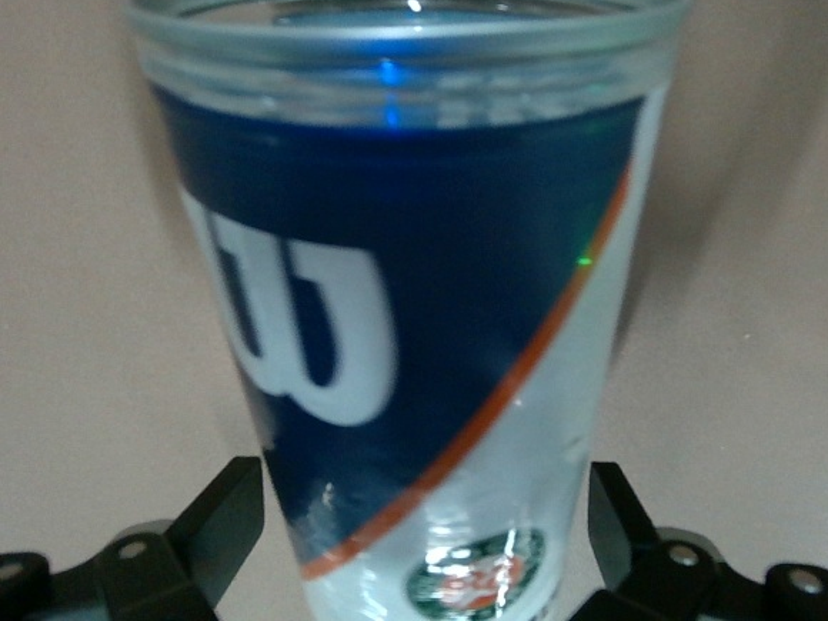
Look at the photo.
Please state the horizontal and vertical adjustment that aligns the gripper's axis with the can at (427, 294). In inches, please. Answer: right 0.2 and up 2.6
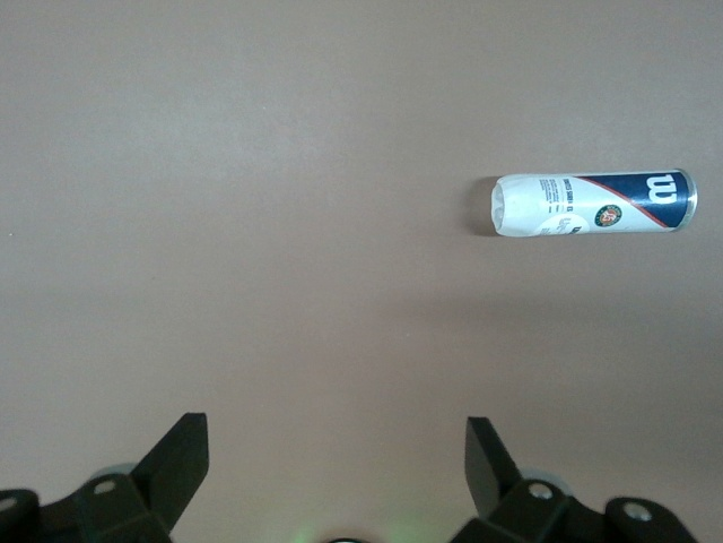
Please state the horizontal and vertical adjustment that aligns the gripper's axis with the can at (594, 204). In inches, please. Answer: right 10.6 and up 4.5
